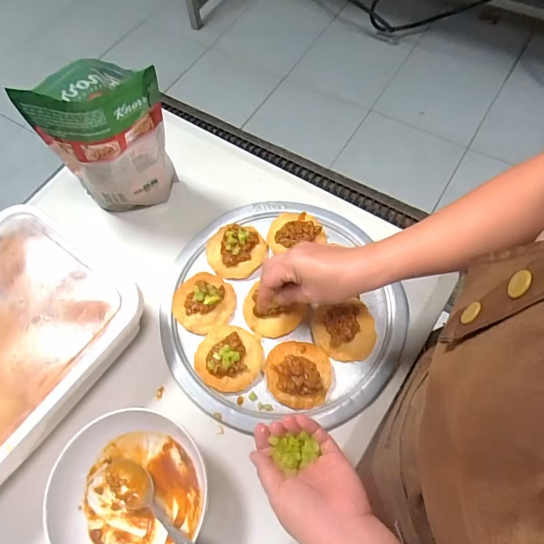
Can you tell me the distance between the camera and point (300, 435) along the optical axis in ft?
1.375

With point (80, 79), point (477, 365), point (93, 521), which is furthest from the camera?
point (80, 79)

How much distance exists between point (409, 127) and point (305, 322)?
143.6 cm

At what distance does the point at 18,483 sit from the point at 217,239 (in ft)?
1.241

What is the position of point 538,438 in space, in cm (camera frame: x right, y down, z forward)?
(11.7, 7.3, 18.5)

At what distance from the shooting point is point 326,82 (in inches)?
71.19

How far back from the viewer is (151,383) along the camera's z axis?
507 millimetres

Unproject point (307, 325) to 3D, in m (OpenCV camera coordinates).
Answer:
(0.045, 0.069, 0.528)

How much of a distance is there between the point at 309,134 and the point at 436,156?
54.6 centimetres

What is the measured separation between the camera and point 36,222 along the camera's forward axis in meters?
0.529

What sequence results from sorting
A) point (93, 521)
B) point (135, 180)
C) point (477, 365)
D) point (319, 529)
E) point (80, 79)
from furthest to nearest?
point (135, 180) > point (80, 79) > point (93, 521) > point (319, 529) > point (477, 365)

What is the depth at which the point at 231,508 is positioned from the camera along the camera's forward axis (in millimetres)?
446

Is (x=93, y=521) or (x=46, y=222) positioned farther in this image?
(x=46, y=222)

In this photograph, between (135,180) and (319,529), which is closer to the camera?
(319,529)

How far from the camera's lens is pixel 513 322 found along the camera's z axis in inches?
8.56

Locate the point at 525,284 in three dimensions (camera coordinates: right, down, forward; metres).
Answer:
(0.133, 0.007, 0.221)

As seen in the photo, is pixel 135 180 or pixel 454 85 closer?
pixel 135 180

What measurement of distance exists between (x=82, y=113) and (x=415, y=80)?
1626 mm

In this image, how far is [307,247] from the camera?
43.3cm

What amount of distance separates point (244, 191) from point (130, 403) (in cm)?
34.0

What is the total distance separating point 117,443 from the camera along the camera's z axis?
1.504 feet

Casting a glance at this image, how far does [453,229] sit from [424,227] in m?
0.025

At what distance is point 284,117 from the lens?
1826 millimetres
